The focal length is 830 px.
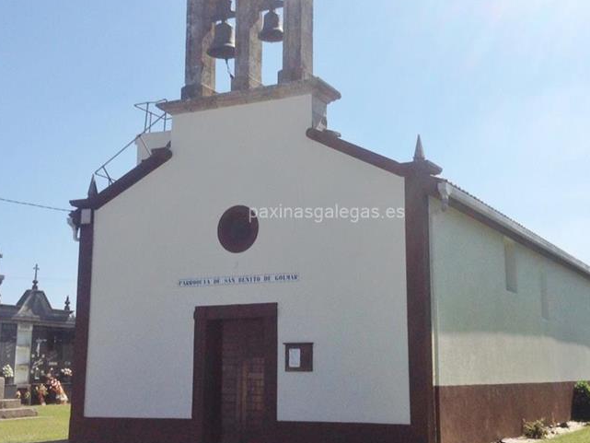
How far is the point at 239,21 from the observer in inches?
697

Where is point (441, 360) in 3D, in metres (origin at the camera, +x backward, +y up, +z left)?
(-14.74, -2.47, -2.60)

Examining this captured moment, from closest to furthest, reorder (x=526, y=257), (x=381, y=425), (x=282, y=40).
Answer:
1. (x=381, y=425)
2. (x=282, y=40)
3. (x=526, y=257)

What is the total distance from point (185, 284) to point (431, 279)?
204 inches

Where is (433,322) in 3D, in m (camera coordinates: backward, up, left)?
(-14.49, -1.77, -2.41)

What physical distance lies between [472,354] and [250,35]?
7.99 metres

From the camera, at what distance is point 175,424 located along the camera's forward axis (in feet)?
54.0

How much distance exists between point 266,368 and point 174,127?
564cm

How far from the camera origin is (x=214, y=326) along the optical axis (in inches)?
656

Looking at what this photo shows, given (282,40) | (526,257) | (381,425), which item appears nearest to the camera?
(381,425)

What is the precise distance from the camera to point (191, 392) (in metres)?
16.4

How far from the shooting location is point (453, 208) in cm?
1606

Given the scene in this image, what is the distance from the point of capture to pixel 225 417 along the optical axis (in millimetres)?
16560

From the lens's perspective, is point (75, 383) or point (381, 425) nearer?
point (381, 425)

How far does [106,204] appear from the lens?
1836cm

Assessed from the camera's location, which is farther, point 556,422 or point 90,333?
point 556,422

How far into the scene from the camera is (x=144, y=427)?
55.2 feet

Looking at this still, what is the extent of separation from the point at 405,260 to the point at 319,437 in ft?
11.5

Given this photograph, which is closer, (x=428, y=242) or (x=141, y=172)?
(x=428, y=242)

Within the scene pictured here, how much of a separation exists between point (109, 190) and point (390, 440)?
26.9 feet

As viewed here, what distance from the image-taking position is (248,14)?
57.9 ft

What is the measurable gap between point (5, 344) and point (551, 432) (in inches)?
885

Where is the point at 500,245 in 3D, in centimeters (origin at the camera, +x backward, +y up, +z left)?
(-1884, -54, -468)
